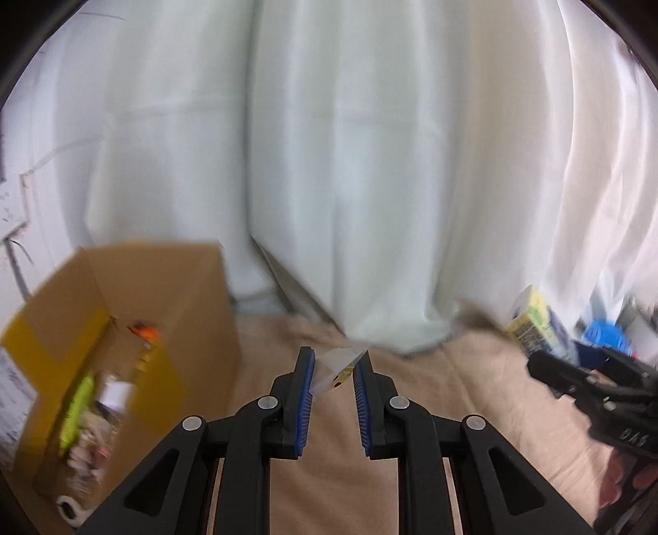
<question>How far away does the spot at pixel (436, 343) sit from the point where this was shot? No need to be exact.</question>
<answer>36 cm</answer>
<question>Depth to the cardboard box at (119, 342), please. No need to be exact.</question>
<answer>28 cm</answer>
